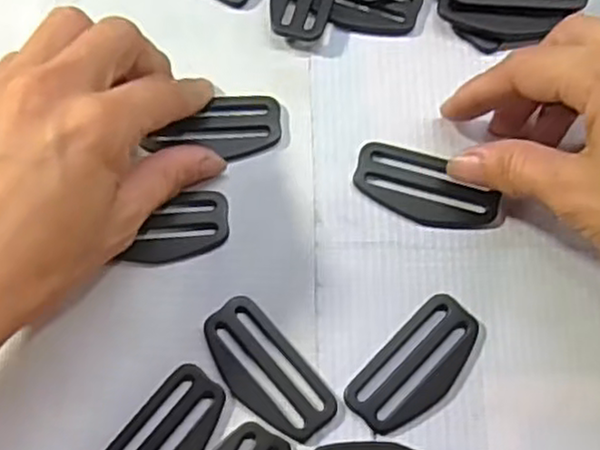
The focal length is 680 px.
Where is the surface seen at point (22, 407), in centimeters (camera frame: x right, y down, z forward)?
(-10.5, 6.9, 24.6)

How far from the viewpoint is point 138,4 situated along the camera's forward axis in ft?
1.03

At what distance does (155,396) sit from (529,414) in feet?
0.47

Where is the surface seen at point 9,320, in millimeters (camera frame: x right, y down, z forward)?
(-92, 31, 210)

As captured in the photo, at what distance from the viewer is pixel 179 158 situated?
0.873 feet

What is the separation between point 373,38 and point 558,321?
0.14 metres

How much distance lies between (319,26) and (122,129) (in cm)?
11.7

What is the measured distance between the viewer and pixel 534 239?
0.28m

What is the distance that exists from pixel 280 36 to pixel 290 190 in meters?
0.07

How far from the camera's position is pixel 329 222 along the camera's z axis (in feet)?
0.92

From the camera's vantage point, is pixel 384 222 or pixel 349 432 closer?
pixel 349 432

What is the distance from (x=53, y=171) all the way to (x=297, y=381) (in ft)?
0.38

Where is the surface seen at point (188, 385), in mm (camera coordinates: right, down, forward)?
(-43, 61, 252)

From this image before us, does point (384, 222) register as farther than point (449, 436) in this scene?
Yes

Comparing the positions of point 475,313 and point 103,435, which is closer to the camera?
point 103,435

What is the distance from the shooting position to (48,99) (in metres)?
0.22

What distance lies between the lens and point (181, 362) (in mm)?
255

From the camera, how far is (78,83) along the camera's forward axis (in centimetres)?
22.7

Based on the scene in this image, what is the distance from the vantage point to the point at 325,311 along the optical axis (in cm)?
26.8

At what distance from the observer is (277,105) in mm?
296

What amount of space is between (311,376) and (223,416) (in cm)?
3.7
